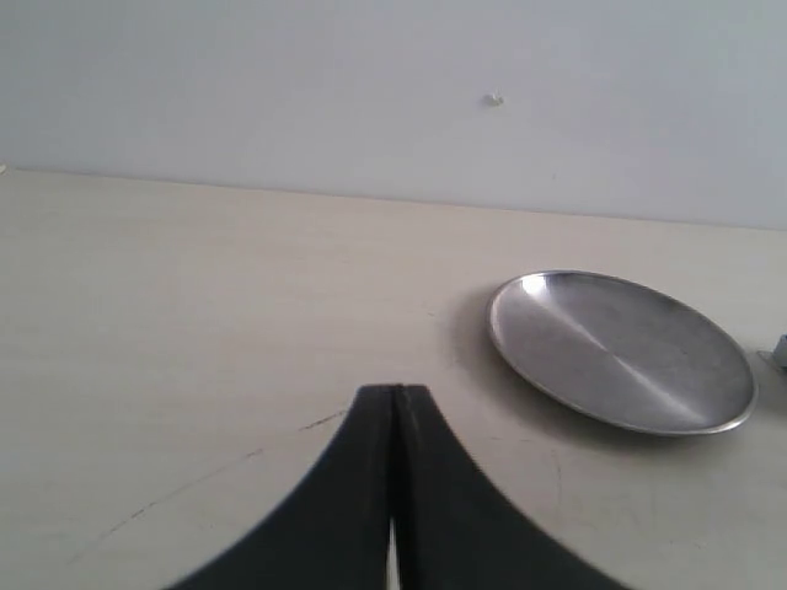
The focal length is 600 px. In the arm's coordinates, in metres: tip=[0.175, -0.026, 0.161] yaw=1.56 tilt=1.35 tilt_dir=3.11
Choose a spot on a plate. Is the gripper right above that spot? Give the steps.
Plate: at (620, 350)
Spot straight below the gripper: below the image
Gap right in the image ≈ 0.200 m
Gap up in the image ≈ 0.281 m
Image right, in the arm's axes = (cos(yaw), sin(yaw)) = (cos(1.56), sin(1.56)) = (0.011, 1.000)
Image up, in the arm's axes = (-sin(yaw), cos(yaw)) = (-1.000, 0.011)
Move = gap right × image right + gap up × image up = 0.200 × (0.011, 1.000) + 0.281 × (-1.000, 0.011) = (-0.279, 0.203) m
Target = tip + move = (0.175, -0.026) + (-0.279, 0.203) = (-0.104, 0.177) m
Distance to move = √((-0.279)² + 0.203²) = 0.345 m
Lined up (within 0.02 m)? 0.345 ≥ 0.02, so no
